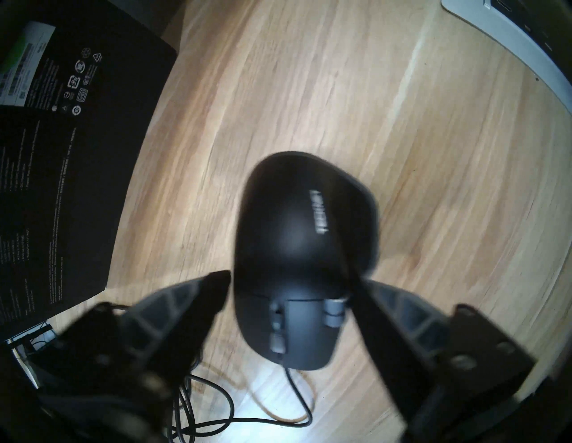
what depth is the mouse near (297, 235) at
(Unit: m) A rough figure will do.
Around 0.09 meters

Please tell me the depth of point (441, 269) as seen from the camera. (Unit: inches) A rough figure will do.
Around 5 inches

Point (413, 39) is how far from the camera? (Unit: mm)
Around 102 millimeters

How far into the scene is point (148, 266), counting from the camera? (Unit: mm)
Around 159 millimeters

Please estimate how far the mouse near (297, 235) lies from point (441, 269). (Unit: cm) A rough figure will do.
Around 9 centimeters

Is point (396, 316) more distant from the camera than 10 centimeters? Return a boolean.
False

